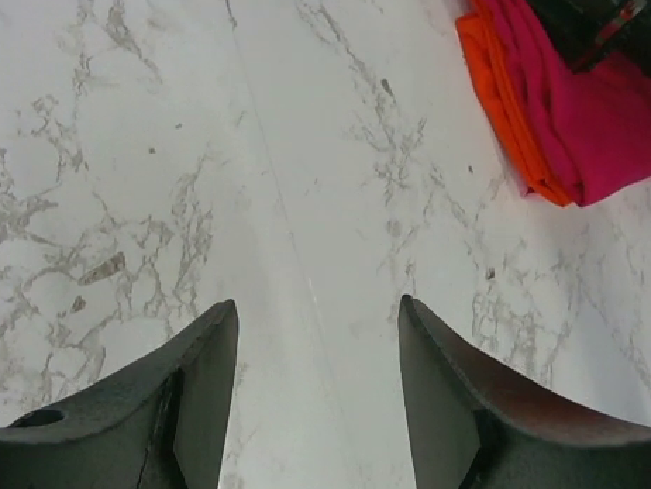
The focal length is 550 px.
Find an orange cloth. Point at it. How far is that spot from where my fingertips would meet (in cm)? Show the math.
Where the fingertips would meet: pixel (316, 315), depth ~ 14.9 cm
Orange cloth: pixel (485, 52), depth ~ 45.1 cm
Ahead = object depth - fingertip depth = 45.1 - 14.9 = 30.2 cm
Right of the fingertips ~ 13.5 cm
Down from the fingertips ~ -17.7 cm
Total distance = sqrt(ahead**2 + right**2 + down**2) = sqrt(30.2**2 + 13.5**2 + (-17.7)**2) = 37.5 cm
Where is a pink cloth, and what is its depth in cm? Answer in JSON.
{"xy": [610, 130], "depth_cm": 44.7}
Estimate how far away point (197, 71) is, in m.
0.331
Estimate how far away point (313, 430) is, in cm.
32.9
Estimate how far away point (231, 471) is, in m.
0.299
